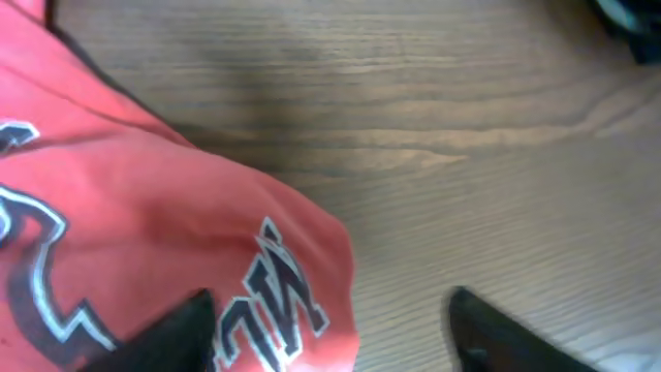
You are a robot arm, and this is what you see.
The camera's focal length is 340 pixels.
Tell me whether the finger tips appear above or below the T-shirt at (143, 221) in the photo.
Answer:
Below.
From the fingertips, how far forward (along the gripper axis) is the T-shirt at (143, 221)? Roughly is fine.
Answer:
Approx. 6 cm.
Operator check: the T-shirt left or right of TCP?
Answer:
Left!
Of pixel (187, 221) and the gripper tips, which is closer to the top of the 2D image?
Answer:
Pixel (187, 221).
